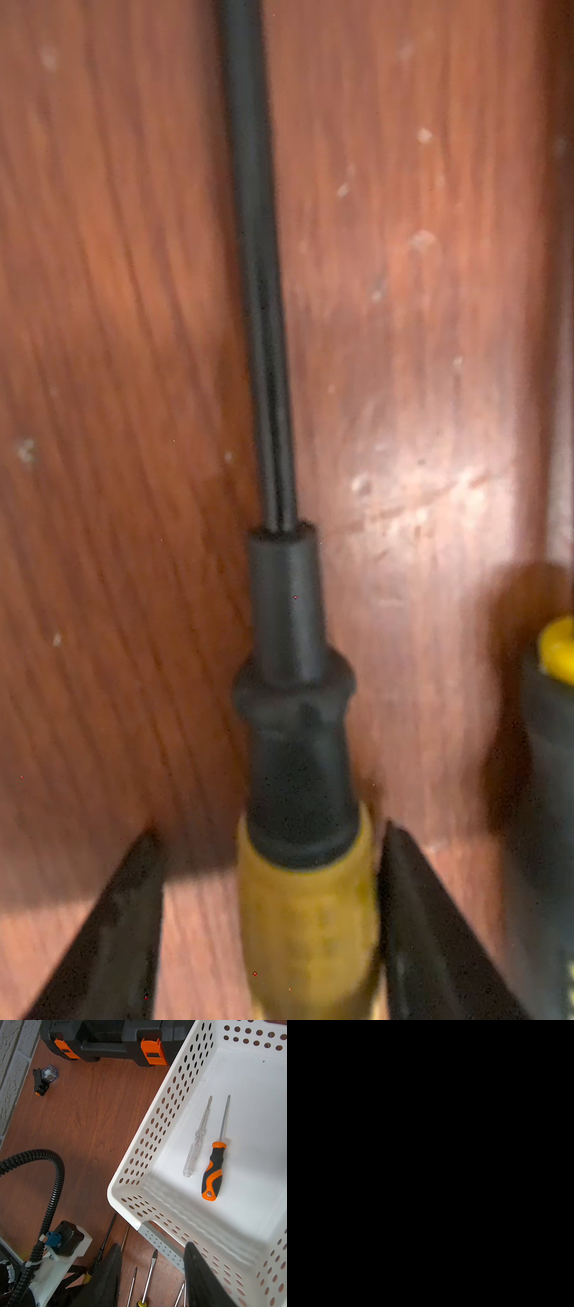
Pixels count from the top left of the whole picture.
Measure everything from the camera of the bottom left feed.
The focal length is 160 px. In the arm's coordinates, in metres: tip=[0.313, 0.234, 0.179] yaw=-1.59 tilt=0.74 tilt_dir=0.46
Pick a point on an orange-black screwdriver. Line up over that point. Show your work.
Orange-black screwdriver: pixel (213, 1171)
Where the gripper would land: (194, 1213)
Gap right in the image ≈ 0.031 m
Gap up in the image ≈ 0.058 m
Image right, in the arm's axes = (cos(yaw), sin(yaw)) = (cos(-1.59), sin(-1.59)) = (-0.019, -1.000)
Image up, in the arm's axes = (-sin(yaw), cos(yaw)) = (1.000, -0.019)
Move = gap right × image right + gap up × image up = 0.031 × (-0.019, -1.000) + 0.058 × (1.000, -0.019) = (0.057, -0.032) m
New position = tip + move = (0.313, 0.234) + (0.057, -0.032) = (0.370, 0.202) m
Distance to move = √(0.057² + (-0.032)²) = 0.065 m
Lined up already (within 0.02 m)? 0.065 ≥ 0.02, so no
